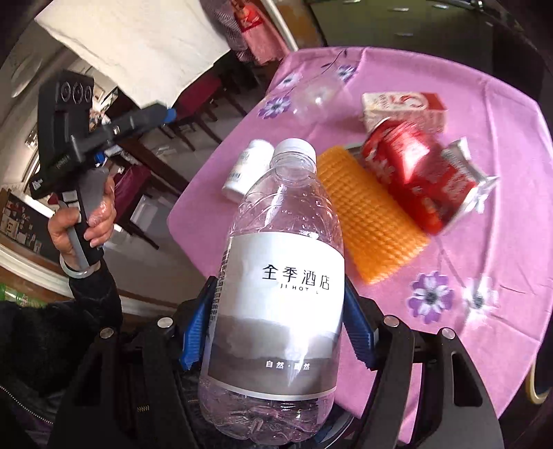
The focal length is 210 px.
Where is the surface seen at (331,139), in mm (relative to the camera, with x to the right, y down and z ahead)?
(75, -118, 258)

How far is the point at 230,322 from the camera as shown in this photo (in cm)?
8.0

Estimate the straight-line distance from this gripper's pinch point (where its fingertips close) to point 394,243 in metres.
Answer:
0.097

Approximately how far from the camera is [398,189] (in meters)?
0.148

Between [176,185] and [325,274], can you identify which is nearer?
[325,274]

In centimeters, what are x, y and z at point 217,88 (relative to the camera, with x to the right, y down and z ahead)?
(-45.6, -111.1, 139.0)

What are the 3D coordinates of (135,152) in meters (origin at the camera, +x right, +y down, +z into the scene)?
(-0.906, -0.493, 1.112)

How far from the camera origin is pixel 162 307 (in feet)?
1.741

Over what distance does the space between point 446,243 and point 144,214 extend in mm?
2189

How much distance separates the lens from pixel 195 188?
34.3cm

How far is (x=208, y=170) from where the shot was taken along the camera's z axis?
346 mm

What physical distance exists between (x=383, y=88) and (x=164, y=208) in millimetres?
1809

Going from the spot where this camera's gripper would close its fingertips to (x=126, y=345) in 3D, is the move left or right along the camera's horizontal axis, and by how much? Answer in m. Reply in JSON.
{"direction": "left", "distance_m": 0.061}

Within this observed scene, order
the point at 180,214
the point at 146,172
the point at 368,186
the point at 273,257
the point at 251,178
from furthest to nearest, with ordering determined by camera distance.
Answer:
the point at 146,172 → the point at 180,214 → the point at 251,178 → the point at 368,186 → the point at 273,257

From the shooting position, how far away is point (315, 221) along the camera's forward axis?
0.330ft

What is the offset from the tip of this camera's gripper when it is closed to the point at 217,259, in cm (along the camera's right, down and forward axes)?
(-7.1, 0.3, 12.7)

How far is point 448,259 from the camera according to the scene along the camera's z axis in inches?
5.63

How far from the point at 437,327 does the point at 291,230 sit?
15.8 cm

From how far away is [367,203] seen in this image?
6.57 inches

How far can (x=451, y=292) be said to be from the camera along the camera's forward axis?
13.1 centimetres

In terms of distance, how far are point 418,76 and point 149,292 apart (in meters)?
1.774

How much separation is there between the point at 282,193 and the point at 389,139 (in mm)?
106

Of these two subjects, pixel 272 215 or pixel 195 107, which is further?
pixel 195 107

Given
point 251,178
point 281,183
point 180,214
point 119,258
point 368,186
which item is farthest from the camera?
point 119,258

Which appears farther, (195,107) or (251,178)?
(195,107)

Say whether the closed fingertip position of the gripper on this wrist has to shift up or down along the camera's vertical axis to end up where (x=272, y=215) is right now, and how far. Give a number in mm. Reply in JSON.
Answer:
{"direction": "up", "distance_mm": 42}

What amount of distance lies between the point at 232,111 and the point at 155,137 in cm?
160.4
